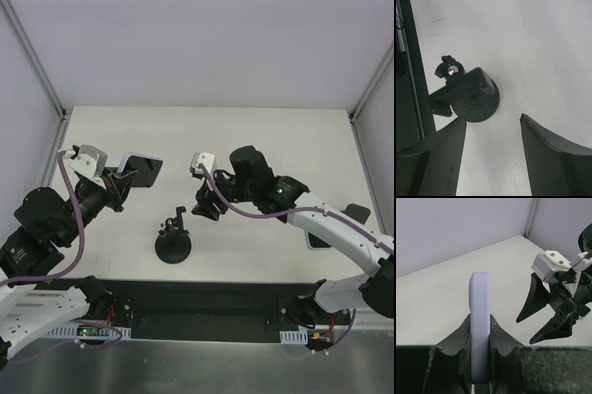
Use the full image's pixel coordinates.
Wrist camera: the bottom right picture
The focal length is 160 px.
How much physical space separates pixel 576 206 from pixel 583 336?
598 mm

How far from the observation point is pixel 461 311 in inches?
23.87

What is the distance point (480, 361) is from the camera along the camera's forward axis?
94mm

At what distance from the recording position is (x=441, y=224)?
647mm

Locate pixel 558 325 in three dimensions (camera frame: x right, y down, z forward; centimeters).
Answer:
(10.8, 5.0, 27.7)

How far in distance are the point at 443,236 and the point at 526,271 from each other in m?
0.412

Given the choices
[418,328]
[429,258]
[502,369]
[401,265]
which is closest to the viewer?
[502,369]

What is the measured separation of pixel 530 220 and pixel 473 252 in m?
0.416

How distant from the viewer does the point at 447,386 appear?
0.162 ft

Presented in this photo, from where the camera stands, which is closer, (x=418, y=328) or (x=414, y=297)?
(x=418, y=328)

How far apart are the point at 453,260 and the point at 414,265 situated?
0.188m

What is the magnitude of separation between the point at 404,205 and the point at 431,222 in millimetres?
112

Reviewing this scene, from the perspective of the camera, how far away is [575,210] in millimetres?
789

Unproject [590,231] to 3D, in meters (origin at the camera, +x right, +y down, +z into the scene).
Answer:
(0.148, -0.099, 0.257)

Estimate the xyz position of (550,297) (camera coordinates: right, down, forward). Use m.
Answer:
(0.110, 0.002, 0.325)

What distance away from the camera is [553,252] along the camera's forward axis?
0.788 ft

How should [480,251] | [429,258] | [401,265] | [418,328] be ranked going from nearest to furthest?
[418,328]
[401,265]
[429,258]
[480,251]

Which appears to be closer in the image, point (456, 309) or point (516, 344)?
point (516, 344)

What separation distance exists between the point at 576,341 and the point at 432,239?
682 millimetres

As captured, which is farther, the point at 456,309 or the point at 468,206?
the point at 468,206

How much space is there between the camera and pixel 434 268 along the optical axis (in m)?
0.744

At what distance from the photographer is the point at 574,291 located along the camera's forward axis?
25.2 centimetres

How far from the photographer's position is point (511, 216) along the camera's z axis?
87.2cm
